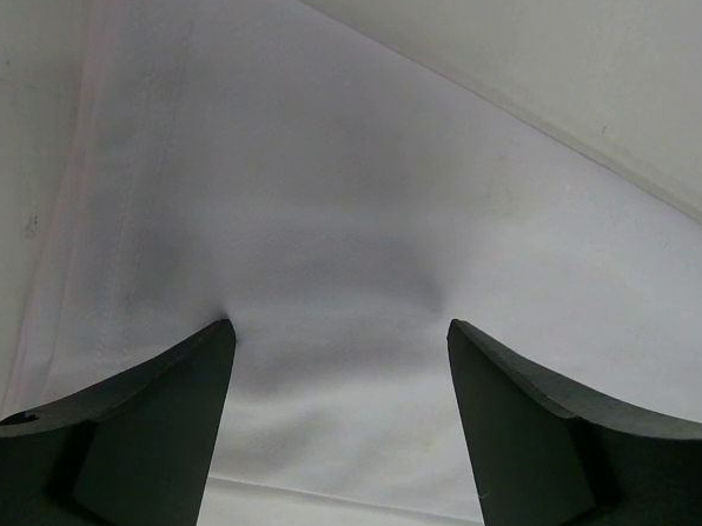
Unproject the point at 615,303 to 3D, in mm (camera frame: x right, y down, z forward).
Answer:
(99, 15, 173)

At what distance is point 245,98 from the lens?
0.407 ft

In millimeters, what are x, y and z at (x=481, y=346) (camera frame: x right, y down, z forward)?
(33, 21, 118)

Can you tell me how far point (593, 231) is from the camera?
15.8 centimetres

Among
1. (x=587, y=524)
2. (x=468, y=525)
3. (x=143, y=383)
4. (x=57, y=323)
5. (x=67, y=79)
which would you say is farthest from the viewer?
(x=468, y=525)

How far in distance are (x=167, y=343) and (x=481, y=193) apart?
4.44 inches

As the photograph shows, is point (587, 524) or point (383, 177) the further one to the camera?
point (383, 177)

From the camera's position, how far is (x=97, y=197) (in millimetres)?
128

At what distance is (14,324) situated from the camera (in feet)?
0.461

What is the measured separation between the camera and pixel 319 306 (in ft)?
0.506

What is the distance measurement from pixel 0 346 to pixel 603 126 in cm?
20.1

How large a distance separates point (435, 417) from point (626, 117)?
12.5cm

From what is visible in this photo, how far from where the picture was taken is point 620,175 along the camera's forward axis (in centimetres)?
15.1

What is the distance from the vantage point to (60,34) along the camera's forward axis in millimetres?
111

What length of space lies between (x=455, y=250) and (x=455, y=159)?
0.098 feet

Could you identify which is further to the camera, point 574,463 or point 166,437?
point 166,437

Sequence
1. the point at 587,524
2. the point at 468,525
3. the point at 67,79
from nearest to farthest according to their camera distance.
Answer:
the point at 587,524
the point at 67,79
the point at 468,525

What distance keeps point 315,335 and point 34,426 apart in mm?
101

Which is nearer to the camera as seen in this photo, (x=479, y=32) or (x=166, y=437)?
(x=166, y=437)

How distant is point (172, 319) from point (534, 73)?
0.434 feet

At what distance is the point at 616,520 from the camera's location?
0.198 ft

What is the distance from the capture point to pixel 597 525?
0.211 ft

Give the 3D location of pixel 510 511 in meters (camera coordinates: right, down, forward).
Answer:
(0.034, 0.052, 0.095)
